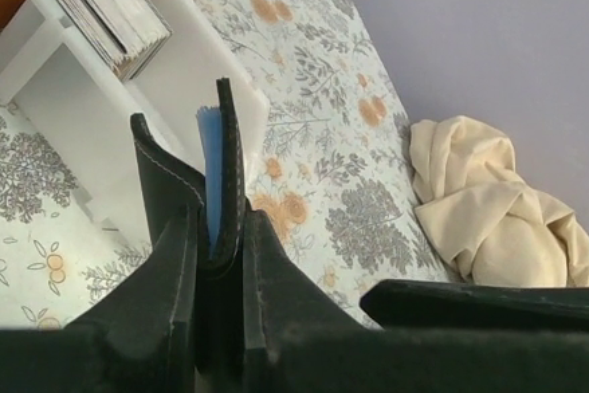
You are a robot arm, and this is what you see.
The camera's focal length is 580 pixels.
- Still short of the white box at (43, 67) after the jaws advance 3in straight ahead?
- Yes.
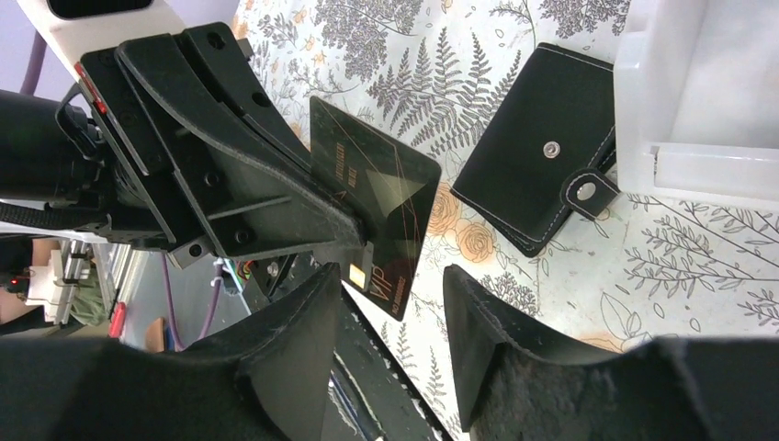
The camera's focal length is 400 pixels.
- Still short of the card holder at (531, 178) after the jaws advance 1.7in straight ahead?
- Yes.
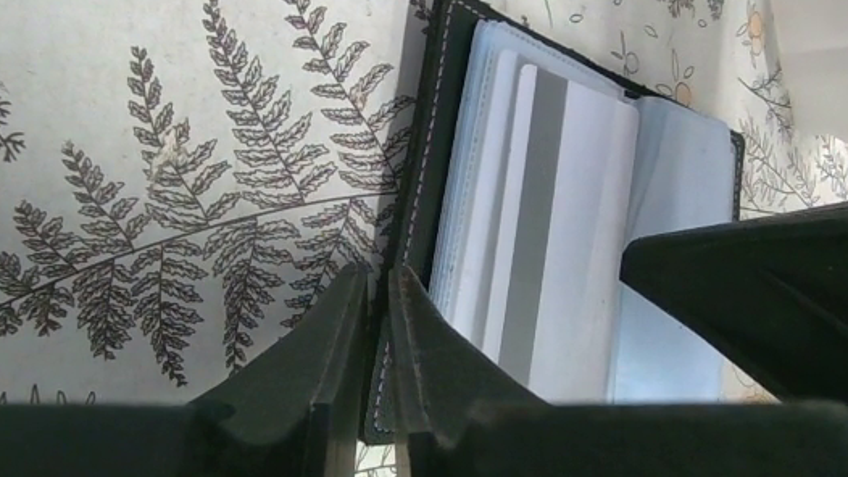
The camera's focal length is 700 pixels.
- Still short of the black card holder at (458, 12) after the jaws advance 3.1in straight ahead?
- No.
